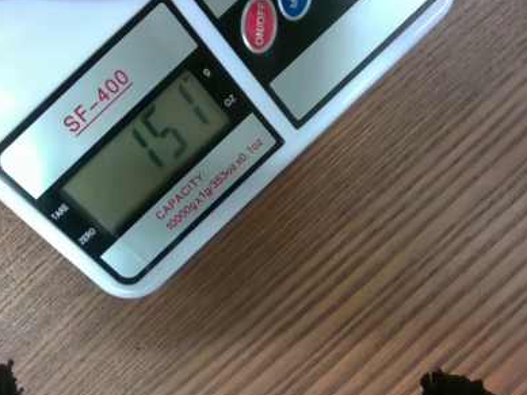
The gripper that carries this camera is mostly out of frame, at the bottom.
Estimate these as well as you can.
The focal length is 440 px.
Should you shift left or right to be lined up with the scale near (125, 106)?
Left.

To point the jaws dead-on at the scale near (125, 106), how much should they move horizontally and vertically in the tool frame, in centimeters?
Left: 3.0 cm; up: 5.1 cm.

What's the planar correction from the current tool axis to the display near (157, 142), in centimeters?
Left: 2.2 cm; up: 4.0 cm.

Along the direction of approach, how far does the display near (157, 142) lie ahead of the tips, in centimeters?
About 5.8 cm.

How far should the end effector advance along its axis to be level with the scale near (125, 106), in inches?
About 2.3 in.

